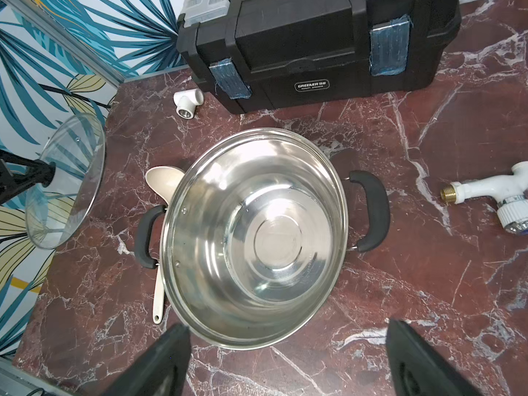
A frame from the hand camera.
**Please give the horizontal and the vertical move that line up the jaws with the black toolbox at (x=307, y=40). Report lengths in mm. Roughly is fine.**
28 millimeters to the right, 114 millimeters up

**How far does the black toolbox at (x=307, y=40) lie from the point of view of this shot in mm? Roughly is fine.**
roughly 345 millimeters

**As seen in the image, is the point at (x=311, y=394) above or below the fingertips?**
below

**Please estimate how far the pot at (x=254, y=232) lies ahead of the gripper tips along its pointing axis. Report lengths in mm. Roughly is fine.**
roughly 295 millimeters

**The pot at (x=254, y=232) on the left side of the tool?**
yes

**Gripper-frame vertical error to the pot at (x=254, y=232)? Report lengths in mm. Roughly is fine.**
163 millimeters down

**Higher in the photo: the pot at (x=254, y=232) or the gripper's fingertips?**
the pot at (x=254, y=232)

